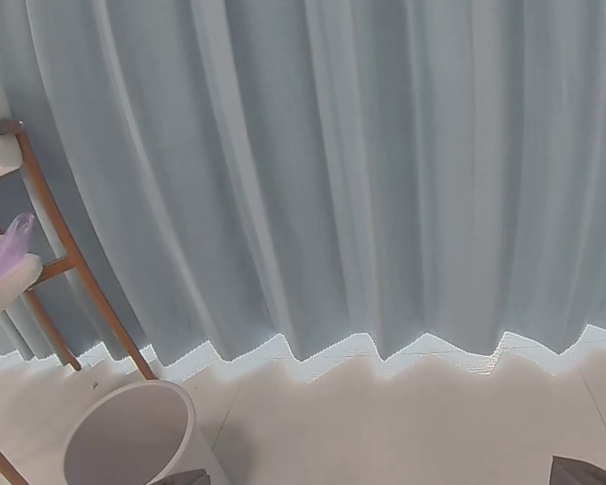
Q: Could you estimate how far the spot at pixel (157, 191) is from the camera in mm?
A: About 732 millimeters from the camera.
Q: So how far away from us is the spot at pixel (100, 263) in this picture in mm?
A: Somewhere near 879 millimeters.
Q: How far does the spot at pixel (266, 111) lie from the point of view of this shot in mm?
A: Around 649 millimeters.
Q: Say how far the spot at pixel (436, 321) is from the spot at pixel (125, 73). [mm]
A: The distance is about 810 millimeters.
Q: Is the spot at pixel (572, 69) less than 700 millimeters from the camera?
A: yes
